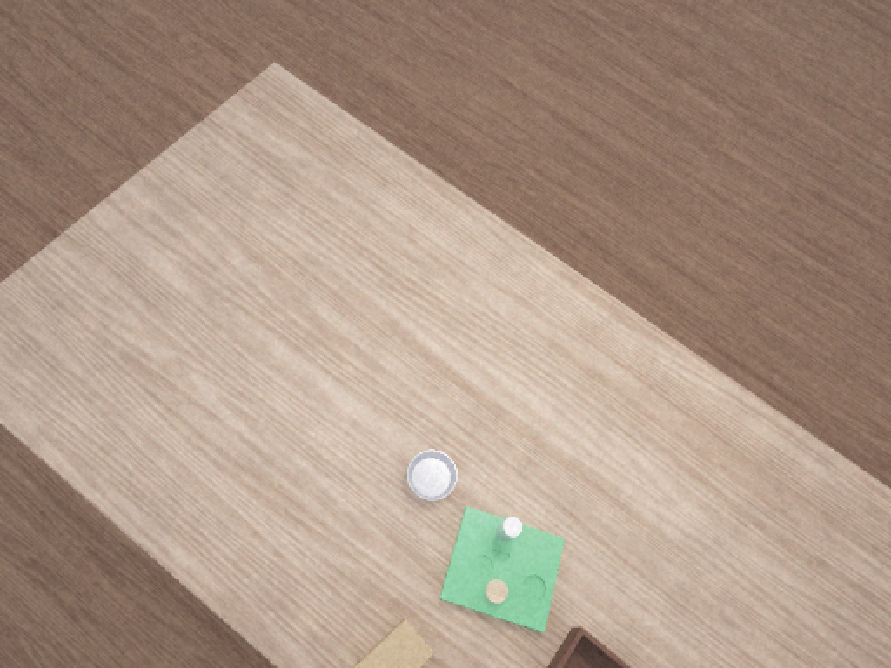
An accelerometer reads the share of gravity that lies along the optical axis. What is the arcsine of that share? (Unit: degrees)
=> around 66°
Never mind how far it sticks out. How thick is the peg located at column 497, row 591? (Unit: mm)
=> around 30 mm
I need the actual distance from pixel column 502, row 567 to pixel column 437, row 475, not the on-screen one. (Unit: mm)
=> around 157 mm
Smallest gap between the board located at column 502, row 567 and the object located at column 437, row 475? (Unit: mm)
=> around 31 mm
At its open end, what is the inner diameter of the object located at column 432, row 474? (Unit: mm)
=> around 70 mm
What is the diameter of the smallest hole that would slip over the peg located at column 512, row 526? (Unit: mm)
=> around 26 mm
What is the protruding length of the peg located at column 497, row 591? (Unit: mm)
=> around 12 mm
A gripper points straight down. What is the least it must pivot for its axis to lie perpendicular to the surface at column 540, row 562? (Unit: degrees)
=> around 0°
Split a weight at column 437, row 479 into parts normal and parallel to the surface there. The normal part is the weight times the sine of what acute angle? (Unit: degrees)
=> around 89°
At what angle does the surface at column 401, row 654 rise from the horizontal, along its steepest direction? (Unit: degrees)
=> around 0°
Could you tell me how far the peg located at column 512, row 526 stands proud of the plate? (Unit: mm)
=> around 58 mm
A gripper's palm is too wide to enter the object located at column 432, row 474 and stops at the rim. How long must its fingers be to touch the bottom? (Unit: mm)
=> around 18 mm
